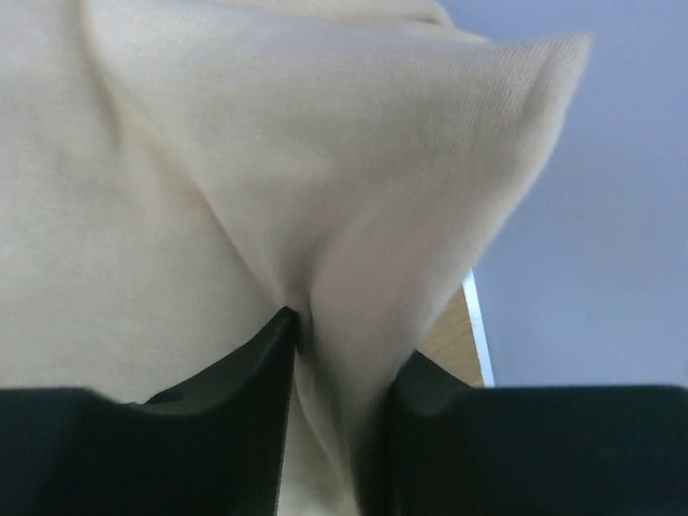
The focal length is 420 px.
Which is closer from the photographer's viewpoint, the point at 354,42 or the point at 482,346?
the point at 354,42

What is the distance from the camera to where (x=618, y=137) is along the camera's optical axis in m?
0.148

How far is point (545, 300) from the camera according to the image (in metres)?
0.196

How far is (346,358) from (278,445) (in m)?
0.027

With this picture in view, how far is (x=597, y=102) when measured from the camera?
15.1cm

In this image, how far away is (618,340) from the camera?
17.4cm

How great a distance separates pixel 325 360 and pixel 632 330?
0.421 feet

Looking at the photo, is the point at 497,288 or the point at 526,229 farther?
the point at 497,288

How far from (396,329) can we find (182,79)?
0.323 feet

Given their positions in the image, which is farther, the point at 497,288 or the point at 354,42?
the point at 497,288

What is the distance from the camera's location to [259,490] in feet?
0.265

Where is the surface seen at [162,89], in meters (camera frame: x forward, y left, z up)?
(0.129, 0.057, 0.053)

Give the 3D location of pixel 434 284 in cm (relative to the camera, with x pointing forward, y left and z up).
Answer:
(10.4, -2.2, -0.6)

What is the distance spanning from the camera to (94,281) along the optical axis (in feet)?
0.455

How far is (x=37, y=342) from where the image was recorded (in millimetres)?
135

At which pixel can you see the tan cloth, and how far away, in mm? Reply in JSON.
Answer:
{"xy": [269, 161], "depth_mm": 140}

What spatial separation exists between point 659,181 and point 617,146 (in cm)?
1.8

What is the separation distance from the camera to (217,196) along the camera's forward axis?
0.145 meters
